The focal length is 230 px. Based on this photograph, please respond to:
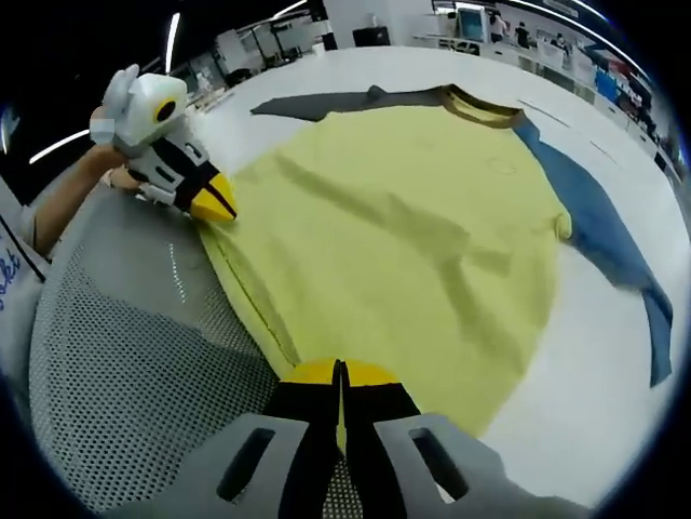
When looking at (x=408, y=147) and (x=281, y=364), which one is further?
(x=408, y=147)

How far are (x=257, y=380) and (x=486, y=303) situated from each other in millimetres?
162

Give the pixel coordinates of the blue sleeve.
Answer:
[605, 243]

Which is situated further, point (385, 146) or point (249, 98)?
point (249, 98)

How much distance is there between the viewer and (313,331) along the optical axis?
0.143 meters

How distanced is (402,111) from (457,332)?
304mm

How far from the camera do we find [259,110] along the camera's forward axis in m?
0.447

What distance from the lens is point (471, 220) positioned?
15.1 cm

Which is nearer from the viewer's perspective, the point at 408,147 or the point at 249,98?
the point at 408,147

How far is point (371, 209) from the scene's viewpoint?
7.19 inches

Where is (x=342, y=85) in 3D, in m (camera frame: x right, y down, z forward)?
(0.003, -0.403, 0.418)

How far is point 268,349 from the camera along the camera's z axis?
0.474 feet

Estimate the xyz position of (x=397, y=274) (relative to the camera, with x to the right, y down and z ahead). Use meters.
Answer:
(0.038, 0.010, 0.150)

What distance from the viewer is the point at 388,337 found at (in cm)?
13.0

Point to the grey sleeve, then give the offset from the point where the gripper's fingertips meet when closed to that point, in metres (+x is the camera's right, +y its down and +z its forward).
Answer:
[313,105], offset (-0.065, -0.353, 0.239)

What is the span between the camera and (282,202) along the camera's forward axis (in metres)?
0.218

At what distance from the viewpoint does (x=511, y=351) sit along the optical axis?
100mm

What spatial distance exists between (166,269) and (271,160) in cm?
18.4

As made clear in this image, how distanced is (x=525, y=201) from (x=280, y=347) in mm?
231
